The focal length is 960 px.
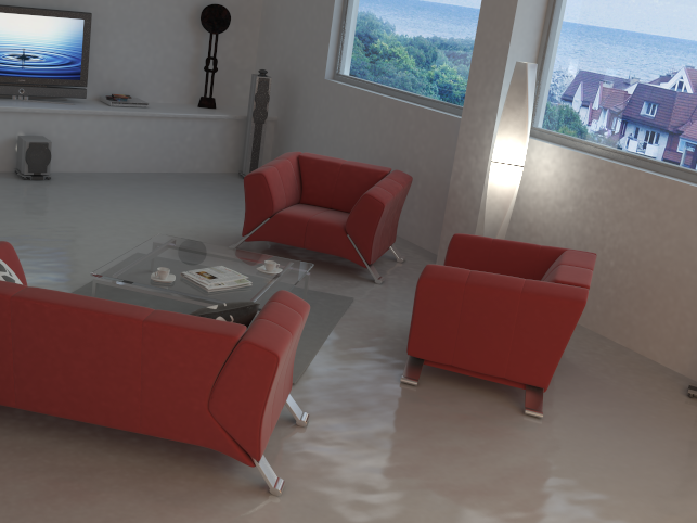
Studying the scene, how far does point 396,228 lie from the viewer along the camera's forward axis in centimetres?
806

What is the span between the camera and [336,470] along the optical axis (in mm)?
4529

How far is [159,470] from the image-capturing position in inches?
168

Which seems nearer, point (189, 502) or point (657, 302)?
point (189, 502)

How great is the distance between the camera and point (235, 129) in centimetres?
1045

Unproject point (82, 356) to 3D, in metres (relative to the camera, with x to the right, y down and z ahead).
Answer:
(-1.15, 0.41, 4.09)

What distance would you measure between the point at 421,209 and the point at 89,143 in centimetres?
348

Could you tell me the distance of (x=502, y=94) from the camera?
24.4 ft

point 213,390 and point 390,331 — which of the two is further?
point 390,331

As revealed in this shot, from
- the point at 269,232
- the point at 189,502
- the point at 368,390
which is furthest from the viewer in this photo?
the point at 269,232

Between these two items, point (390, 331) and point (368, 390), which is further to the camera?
point (390, 331)

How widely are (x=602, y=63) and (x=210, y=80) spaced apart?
5.04 meters

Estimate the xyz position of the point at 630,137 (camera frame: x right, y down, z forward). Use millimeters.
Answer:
(1956, -867, 6878)

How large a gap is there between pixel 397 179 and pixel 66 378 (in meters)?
4.18

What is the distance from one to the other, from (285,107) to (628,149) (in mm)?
4540

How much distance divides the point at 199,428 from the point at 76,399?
0.57 metres

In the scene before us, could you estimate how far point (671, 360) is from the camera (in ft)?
21.4

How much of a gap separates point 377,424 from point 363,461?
1.41 feet

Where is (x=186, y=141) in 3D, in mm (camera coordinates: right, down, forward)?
(-1727, -1282, 10166)

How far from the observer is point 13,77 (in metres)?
9.29

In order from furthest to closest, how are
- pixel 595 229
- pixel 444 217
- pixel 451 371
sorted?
1. pixel 444 217
2. pixel 595 229
3. pixel 451 371

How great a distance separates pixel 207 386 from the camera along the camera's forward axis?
4063 millimetres

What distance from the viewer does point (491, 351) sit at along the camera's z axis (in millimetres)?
5548
